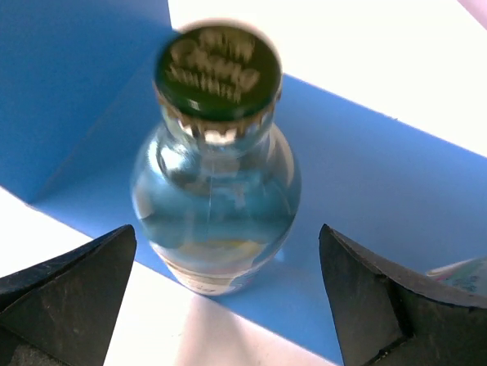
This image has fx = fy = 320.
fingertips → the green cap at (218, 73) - 9.6 cm
